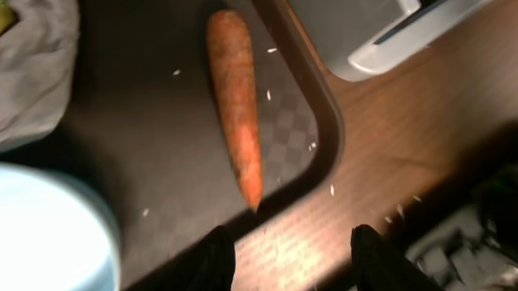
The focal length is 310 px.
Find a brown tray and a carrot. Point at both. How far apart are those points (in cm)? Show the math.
Brown tray: pixel (138, 142), depth ≈ 19.8 cm
Carrot: pixel (227, 36), depth ≈ 18.2 cm
Gap in the image plane ≈ 8.8 cm
Depth gap = 19.8 - 18.2 = 1.6 cm
Distance = sqrt(gap in the image plane^2 + depth gap^2) = sqrt(8.8^2 + 1.6^2) = 8.9 cm
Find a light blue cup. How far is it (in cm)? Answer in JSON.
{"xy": [52, 227], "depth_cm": 18.6}
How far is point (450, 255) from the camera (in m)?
0.238
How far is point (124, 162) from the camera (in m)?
0.197
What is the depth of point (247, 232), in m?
0.207
